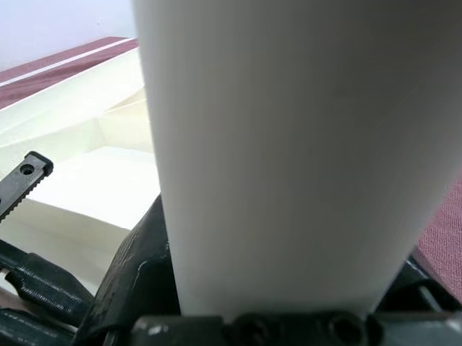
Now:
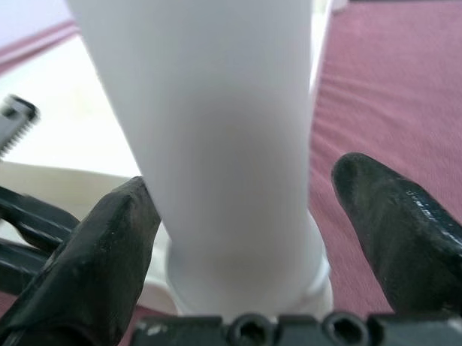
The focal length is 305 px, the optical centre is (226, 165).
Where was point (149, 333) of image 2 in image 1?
on the gripper
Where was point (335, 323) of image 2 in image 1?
on the gripper
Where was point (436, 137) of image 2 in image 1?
hidden
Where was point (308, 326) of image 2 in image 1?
on the gripper
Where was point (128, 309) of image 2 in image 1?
on the gripper
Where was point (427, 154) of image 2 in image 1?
hidden
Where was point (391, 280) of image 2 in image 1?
on the gripper
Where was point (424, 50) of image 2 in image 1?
hidden
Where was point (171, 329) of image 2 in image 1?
on the gripper
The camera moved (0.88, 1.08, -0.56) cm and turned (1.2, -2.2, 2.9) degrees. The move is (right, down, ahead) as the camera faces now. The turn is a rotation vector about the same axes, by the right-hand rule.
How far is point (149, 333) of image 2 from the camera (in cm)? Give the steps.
Same point in image 1: it moves with the camera, so can't triangulate
Depth: about 5.0 cm
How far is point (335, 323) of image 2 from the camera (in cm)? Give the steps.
Same point in image 1: it moves with the camera, so can't triangulate
Depth: about 5.3 cm
